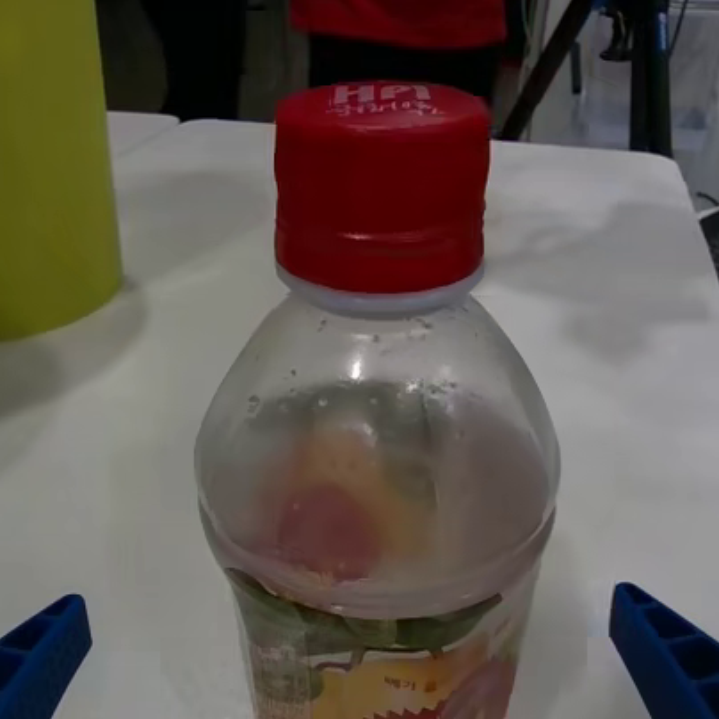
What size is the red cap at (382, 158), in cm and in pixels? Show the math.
Real size: about 3.1 cm
Edges: (382, 82), (382, 292)
Size in the image = 292 - 82 = 210 px
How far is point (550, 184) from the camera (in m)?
0.700
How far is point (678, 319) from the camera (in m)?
0.473
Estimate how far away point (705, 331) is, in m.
0.459
